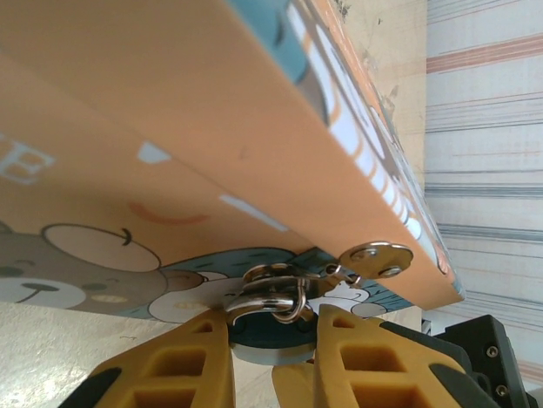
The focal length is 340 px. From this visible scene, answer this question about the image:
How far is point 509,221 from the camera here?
56.0 centimetres

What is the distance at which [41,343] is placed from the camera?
0.395 feet

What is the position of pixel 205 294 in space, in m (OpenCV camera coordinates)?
(-0.017, 0.024, 0.089)

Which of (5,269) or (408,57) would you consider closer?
(5,269)

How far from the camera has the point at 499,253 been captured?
1.880 ft

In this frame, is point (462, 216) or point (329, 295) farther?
point (462, 216)

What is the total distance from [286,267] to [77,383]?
0.111 metres

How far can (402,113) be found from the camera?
0.454 meters

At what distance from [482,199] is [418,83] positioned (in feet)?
0.759

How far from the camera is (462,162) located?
1.945ft

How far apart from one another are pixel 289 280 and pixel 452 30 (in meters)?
0.674

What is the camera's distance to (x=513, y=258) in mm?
562

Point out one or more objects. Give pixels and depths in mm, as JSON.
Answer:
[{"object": "LOVE box", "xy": [167, 125], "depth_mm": 37}, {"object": "padlock", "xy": [264, 345], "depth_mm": 84}]

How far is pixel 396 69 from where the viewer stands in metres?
0.430

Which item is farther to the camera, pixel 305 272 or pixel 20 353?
pixel 20 353

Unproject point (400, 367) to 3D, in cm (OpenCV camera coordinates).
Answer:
(2.4, 3.1, 6.4)

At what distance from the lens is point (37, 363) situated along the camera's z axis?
120mm

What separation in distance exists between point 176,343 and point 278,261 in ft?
0.093
